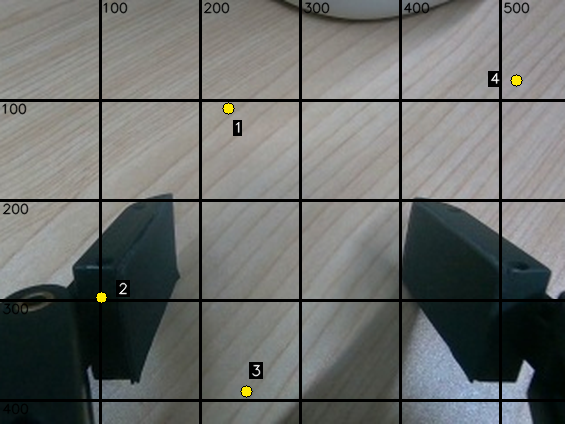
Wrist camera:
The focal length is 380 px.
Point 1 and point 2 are 3.7in apart.
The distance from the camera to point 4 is 6.1in.
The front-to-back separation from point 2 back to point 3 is 1.3in.
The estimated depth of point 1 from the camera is 5.5in.
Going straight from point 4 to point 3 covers 6.0in.
